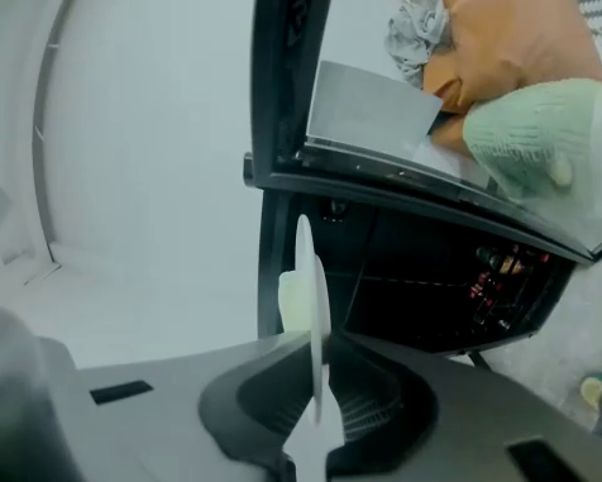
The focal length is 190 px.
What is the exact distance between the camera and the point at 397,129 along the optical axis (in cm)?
14.2

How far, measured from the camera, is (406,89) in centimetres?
11.4

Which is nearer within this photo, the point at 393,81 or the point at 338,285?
the point at 393,81

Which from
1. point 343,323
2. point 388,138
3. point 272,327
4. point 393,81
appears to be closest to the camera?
point 393,81

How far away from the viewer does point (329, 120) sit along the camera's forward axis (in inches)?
5.45

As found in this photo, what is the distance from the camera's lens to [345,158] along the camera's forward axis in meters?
0.160

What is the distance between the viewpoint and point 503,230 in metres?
0.169

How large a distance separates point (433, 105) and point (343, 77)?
0.080 meters

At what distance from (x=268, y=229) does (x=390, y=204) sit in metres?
0.155

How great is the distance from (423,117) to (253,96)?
0.139 metres

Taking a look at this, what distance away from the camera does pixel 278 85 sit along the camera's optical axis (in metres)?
0.112

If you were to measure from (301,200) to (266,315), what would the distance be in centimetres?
19.6

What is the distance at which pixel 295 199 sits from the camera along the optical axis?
0.248 m

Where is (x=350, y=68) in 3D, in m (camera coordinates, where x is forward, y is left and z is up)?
(0.108, -0.032, 0.126)

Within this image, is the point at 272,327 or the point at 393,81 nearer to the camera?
the point at 393,81

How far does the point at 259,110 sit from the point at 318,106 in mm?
44

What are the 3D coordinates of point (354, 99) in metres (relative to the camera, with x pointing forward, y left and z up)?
(0.125, -0.038, 0.111)

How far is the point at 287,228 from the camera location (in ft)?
0.845

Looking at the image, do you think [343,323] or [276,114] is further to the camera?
[343,323]

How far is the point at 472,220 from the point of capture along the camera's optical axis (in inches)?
6.62

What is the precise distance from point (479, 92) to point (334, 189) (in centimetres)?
54.4

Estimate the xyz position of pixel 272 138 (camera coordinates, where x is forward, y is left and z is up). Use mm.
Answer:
(140, 24, 80)

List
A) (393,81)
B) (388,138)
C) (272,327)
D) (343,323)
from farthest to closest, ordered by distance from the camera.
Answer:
(343,323), (272,327), (388,138), (393,81)
